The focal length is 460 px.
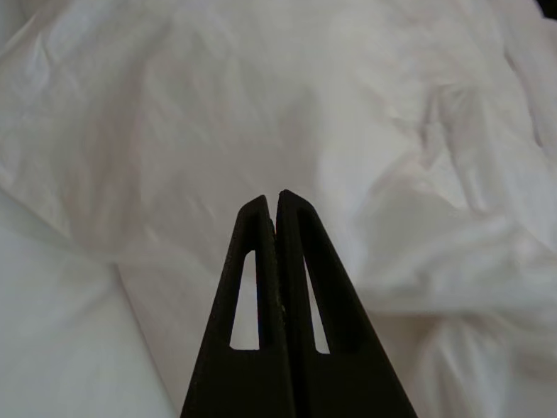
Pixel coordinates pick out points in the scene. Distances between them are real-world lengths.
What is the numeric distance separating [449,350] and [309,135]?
0.154 m

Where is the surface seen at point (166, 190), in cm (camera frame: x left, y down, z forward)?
(6.9, -1.1, 27.9)

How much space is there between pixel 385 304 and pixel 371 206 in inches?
2.37

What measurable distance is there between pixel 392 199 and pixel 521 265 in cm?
8.3

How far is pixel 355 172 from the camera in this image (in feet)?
0.948

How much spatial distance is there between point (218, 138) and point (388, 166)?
4.48 inches

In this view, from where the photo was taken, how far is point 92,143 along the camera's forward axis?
28.8 cm

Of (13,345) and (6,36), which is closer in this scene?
(13,345)

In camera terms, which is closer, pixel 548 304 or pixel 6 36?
pixel 548 304

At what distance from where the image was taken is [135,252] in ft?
0.967

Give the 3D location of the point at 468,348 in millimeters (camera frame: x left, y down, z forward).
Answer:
(-113, 84, 284)

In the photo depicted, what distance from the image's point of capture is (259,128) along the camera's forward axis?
27.2 centimetres

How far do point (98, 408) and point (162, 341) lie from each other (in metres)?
0.064

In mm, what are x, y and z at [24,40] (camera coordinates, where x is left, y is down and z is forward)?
(166, -110, 289)

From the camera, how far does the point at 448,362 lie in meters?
0.281

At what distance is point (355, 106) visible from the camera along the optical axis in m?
0.308

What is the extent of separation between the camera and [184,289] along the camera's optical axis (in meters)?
0.305

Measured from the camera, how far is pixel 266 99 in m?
0.274

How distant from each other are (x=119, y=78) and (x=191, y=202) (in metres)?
0.092

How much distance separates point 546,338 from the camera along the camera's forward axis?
0.278m
